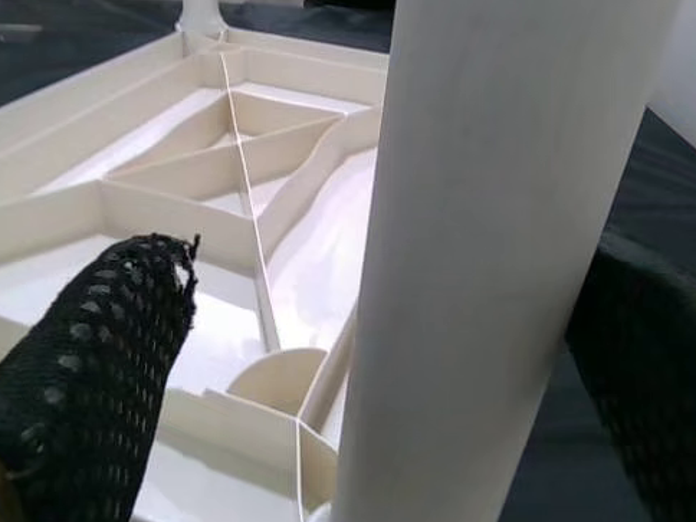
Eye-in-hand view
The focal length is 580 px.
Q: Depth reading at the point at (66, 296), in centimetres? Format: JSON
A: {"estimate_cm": 7.4}
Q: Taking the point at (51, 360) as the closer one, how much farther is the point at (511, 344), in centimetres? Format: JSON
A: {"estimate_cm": 2.1}
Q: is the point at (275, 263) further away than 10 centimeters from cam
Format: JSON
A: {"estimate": true}
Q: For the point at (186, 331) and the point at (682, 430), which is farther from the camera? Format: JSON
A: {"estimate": "point at (186, 331)"}
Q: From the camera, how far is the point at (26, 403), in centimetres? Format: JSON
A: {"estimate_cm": 5.7}
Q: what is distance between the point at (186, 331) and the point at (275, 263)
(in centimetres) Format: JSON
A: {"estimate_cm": 19.2}
